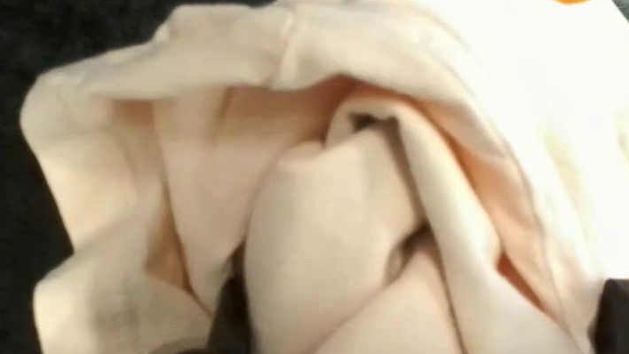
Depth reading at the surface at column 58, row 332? That's 15.0 cm.
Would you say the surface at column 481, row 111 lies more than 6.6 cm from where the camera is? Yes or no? yes
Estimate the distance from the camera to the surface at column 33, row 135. It's about 15.6 cm away.
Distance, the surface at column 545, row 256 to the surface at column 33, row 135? roughly 12.2 cm
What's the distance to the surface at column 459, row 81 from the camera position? Its depth is about 13.6 cm.
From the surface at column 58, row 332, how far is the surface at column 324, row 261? That's roughly 6.6 cm.
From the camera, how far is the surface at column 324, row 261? Roughly 14.0 cm from the viewpoint.
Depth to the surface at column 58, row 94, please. Its depth is about 15.4 cm.
